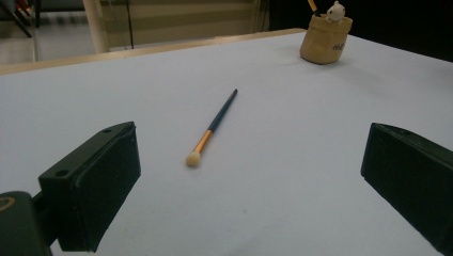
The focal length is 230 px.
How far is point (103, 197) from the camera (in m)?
0.069
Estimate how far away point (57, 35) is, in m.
2.612
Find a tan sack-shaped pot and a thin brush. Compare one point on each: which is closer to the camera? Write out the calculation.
Tan sack-shaped pot: pixel (326, 36), depth ≈ 41.3 cm
Thin brush: pixel (212, 126), depth ≈ 24.3 cm
Depths: 24.3 < 41.3
Answer: thin brush
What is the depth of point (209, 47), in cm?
47.8
